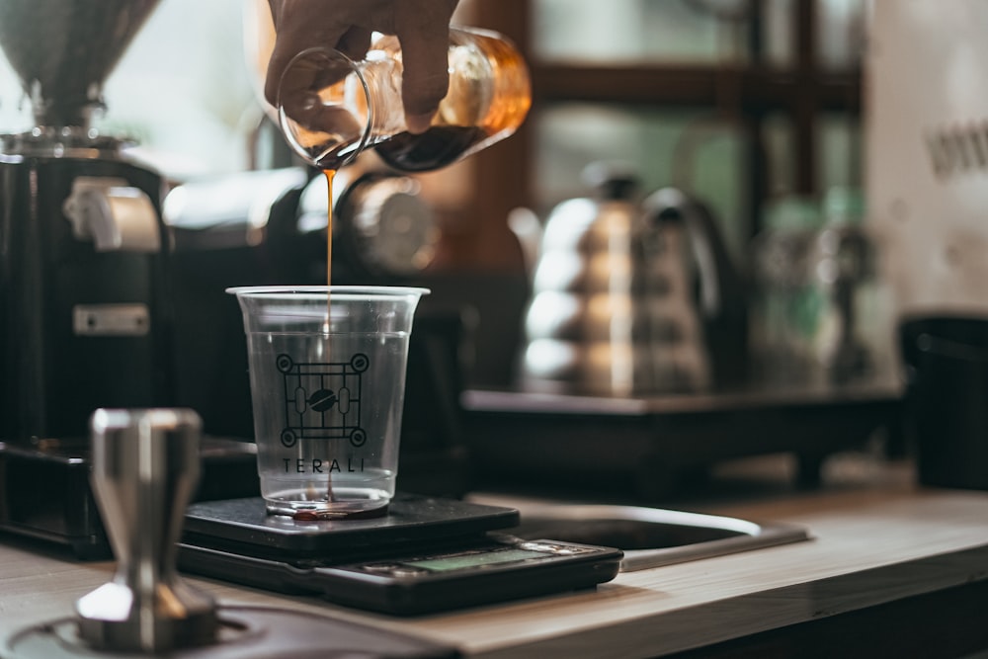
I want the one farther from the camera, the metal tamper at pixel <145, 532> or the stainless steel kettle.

stainless steel kettle

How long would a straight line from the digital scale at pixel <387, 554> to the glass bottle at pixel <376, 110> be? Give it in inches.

8.6

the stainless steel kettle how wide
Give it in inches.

5.7

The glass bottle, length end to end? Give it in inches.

4.8

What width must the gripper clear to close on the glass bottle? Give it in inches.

2.6

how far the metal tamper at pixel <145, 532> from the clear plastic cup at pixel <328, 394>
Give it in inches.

6.1

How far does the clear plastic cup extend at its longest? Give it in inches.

4.2

